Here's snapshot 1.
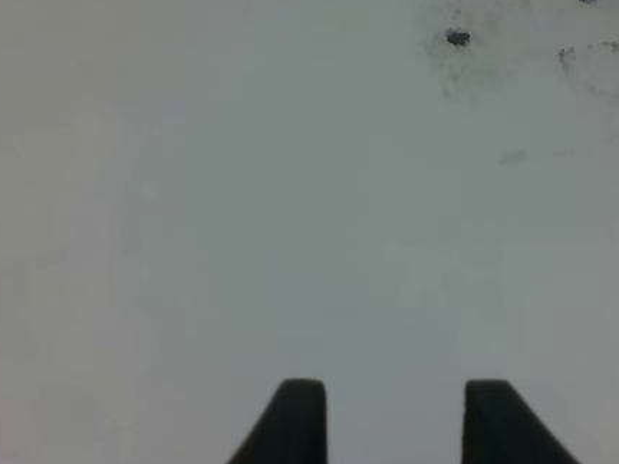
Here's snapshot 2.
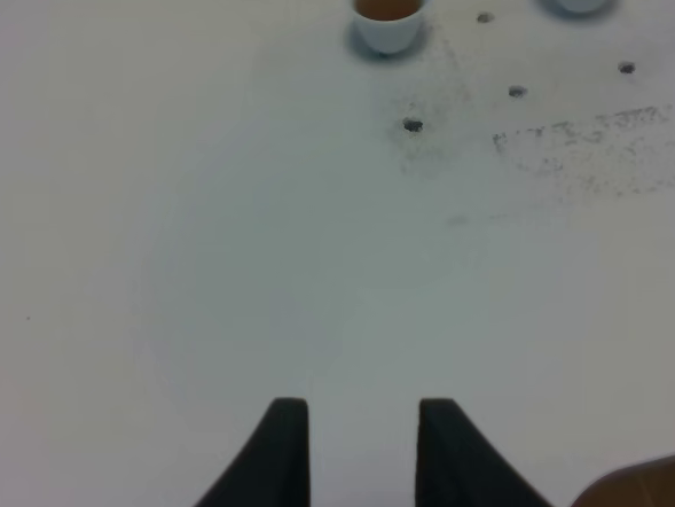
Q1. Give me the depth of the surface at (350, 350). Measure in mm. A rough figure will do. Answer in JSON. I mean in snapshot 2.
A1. {"result_mm": 328}

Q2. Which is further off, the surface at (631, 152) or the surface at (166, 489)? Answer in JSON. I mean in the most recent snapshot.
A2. {"result": "surface at (631, 152)"}

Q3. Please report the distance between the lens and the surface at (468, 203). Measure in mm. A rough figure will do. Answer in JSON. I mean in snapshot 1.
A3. {"result_mm": 351}

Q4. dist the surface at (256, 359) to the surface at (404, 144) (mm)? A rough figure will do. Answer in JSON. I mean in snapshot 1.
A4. {"result_mm": 113}

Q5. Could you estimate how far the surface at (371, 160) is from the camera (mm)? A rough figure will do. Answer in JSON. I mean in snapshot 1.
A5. {"result_mm": 369}

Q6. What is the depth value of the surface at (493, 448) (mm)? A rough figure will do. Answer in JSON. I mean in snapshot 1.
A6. {"result_mm": 111}

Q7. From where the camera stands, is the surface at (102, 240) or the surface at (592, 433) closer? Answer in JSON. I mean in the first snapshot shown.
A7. {"result": "surface at (592, 433)"}

